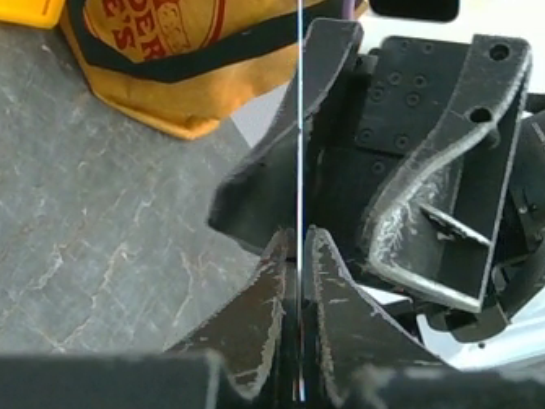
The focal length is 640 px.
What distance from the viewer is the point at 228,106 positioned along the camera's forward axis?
0.58 metres

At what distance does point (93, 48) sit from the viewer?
1.737ft

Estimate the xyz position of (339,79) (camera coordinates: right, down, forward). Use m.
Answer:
(0.025, -0.047, 0.234)

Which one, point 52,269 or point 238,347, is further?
point 52,269

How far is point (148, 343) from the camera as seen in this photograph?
1.580 ft

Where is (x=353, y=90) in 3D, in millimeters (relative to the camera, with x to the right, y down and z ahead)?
(31, -43, 239)

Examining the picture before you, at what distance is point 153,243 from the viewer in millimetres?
536

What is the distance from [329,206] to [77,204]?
31.1 cm

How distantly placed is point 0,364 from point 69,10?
53.7 centimetres

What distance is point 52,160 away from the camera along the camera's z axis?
1.579ft

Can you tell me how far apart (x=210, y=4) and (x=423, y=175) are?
33.4 centimetres

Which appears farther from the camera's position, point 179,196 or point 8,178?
point 179,196

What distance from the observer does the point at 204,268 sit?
1.911ft

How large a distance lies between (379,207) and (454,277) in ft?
0.20

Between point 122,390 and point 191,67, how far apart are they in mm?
485

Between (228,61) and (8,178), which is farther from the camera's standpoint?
(228,61)

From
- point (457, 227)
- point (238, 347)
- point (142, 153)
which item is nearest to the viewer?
point (238, 347)

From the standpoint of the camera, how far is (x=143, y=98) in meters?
0.56

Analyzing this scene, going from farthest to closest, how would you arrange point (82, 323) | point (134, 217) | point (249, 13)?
point (134, 217), point (249, 13), point (82, 323)

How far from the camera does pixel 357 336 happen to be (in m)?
0.09

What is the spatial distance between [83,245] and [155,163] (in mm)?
141

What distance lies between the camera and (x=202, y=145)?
26.63 inches

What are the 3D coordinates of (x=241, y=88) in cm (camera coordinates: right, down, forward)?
(-2.7, -10.2, 55.7)
